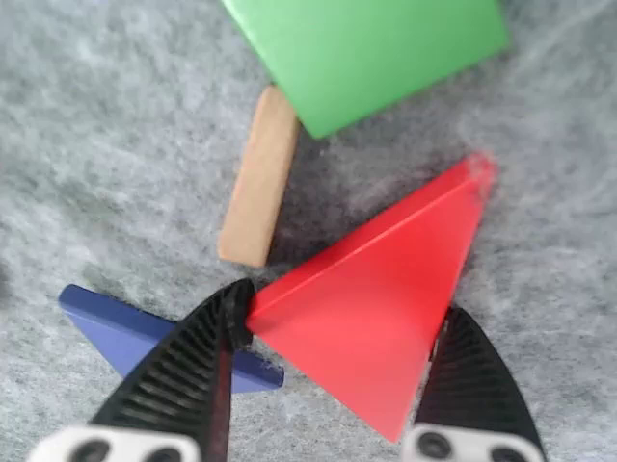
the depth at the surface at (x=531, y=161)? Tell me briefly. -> 8.3 centimeters, roughly.
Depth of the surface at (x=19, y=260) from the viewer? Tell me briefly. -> 11.9 centimeters or so.
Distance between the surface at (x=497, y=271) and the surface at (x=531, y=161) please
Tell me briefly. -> approx 2.9 centimeters
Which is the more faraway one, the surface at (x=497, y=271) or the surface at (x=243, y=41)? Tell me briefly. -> Probably the surface at (x=497, y=271).
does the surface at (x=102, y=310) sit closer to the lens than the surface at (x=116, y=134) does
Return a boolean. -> false
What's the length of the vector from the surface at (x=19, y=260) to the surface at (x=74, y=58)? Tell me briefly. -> Best guess: 6.5 centimeters.
